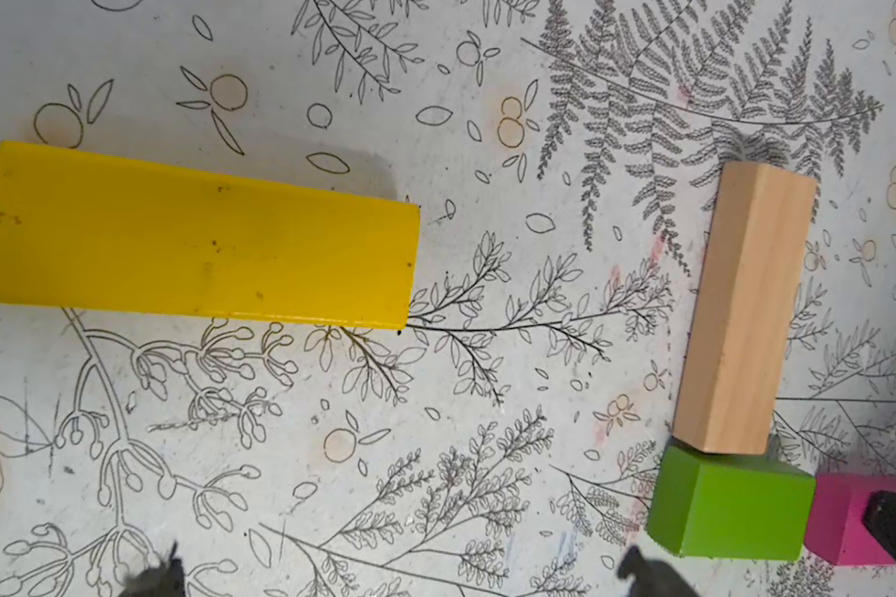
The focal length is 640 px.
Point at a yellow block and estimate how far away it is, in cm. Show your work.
Location: (110, 233)
Endpoints: (193, 314), (209, 173)
Span in the image = sqrt((209 - 193)**2 + (314 - 173)**2) = 142 px
Physical span ~ 2.8 cm
Distance from the camera = focal length * physical span / span in the image = 640 * 2.8 / 142 = 12.6 cm
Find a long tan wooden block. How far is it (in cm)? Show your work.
Location: (743, 295)
Endpoints: (716, 452), (771, 166)
Span in the image = sqrt((771 - 716)**2 + (452 - 166)**2) = 291 px
Physical span ~ 8.7 cm
Distance from the camera = focal length * physical span / span in the image = 640 * 8.7 / 291 = 19.1 cm
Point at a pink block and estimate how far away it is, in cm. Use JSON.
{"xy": [843, 542], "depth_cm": 23.4}
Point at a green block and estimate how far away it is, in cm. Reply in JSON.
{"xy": [730, 503], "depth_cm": 20.7}
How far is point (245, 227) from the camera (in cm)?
13.8
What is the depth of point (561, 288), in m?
0.19
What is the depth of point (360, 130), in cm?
16.1
